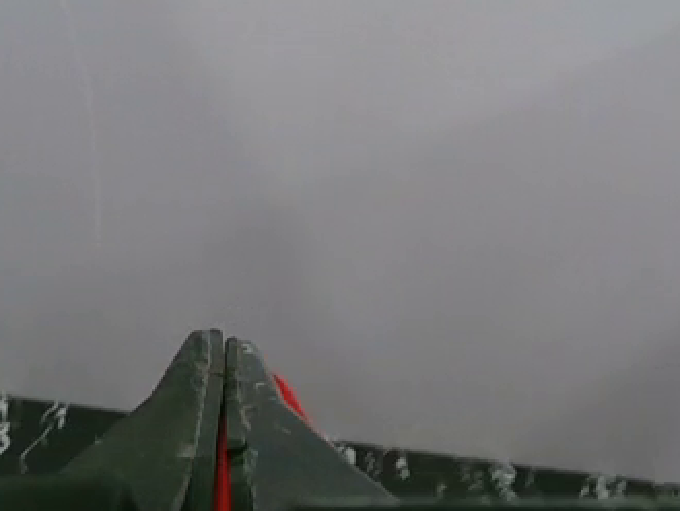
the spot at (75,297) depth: 82.0 cm
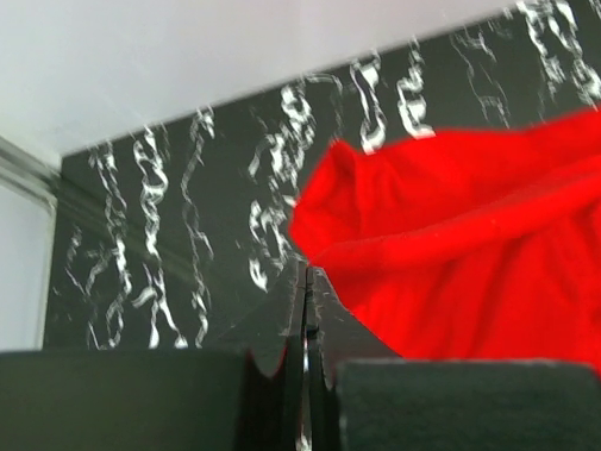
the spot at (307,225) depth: 38.6 cm
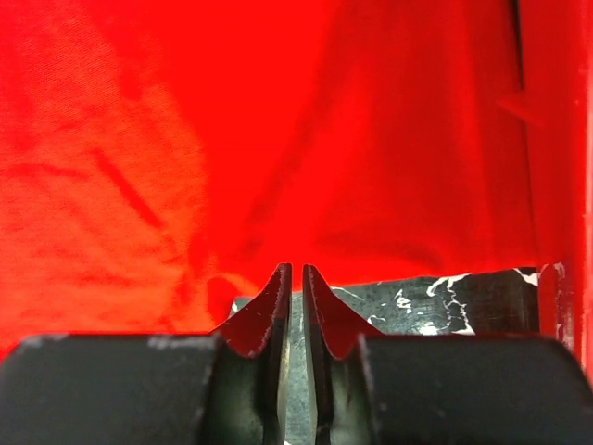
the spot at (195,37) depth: 13.1 cm
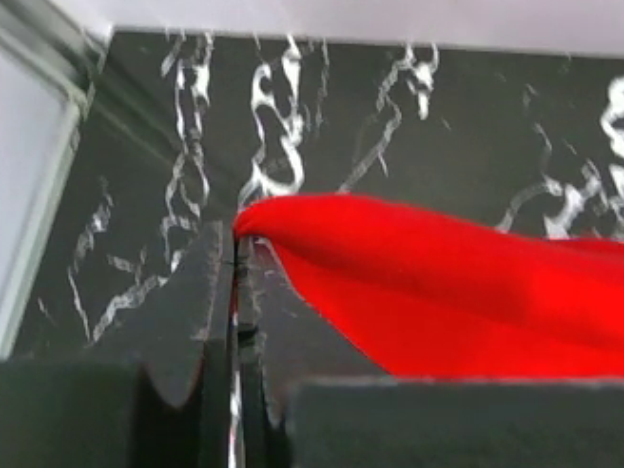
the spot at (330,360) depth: 8.6 cm
